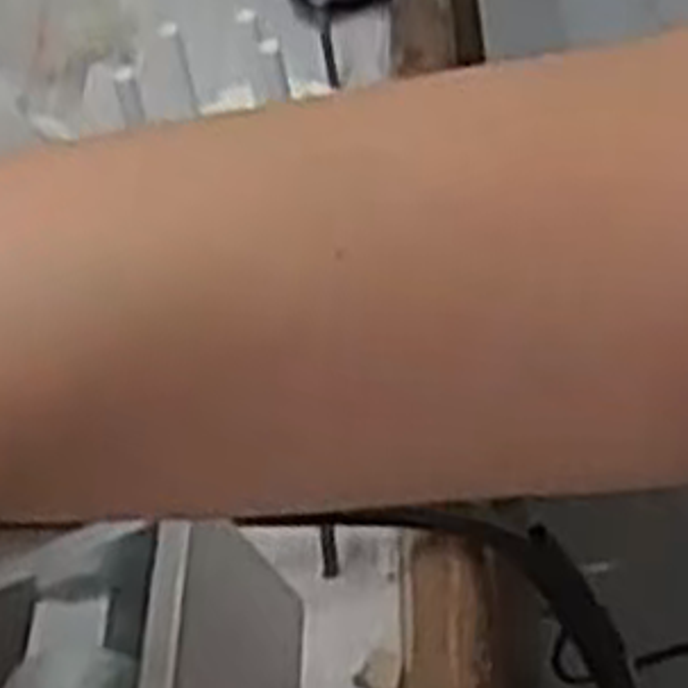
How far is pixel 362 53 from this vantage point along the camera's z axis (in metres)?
0.595

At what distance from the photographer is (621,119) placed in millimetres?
246

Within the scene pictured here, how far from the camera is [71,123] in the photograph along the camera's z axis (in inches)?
23.54

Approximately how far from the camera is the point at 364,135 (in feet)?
0.712

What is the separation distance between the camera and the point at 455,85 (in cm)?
24.0

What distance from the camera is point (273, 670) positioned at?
0.955 feet

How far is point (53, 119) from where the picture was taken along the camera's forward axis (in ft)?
1.960

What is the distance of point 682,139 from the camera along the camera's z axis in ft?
0.820

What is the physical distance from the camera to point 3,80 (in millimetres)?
610
